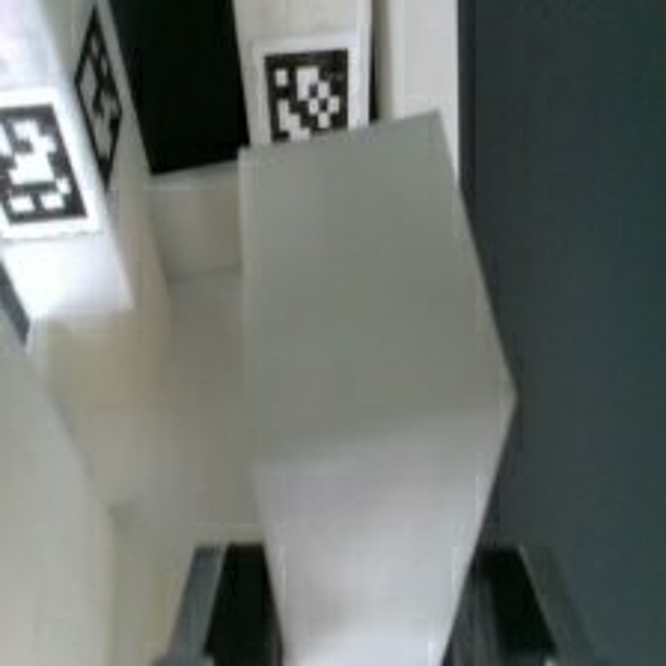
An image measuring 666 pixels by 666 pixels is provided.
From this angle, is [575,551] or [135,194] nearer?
[135,194]

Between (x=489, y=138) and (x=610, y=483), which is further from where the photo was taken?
(x=610, y=483)

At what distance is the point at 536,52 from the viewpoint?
6.96 inches

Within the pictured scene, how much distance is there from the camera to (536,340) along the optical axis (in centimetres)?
20.7

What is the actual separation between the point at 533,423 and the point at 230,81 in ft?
0.51

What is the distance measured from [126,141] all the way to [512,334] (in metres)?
0.16

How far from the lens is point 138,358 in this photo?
16.5 centimetres

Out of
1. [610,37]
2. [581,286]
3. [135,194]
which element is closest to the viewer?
[135,194]

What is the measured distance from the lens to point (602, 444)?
0.23 meters

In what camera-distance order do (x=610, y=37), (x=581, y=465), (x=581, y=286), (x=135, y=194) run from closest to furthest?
(x=135, y=194), (x=610, y=37), (x=581, y=286), (x=581, y=465)

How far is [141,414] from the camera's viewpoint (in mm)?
170

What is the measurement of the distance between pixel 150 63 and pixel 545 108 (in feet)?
0.48

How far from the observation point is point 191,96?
0.16 m

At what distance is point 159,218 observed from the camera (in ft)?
0.56

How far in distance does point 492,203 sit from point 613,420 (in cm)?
9.4

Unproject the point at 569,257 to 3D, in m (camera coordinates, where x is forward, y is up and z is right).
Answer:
(0.199, 0.017, 0.098)

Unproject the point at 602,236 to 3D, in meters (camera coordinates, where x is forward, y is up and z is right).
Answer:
(0.199, 0.022, 0.112)

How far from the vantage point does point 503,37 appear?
174mm

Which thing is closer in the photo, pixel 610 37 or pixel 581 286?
pixel 610 37

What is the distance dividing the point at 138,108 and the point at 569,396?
19.3cm

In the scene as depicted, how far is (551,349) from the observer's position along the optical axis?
0.685 feet

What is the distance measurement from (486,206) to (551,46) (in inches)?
1.57

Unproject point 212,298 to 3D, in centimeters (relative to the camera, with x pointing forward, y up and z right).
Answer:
(18.1, 0.6, -4.8)
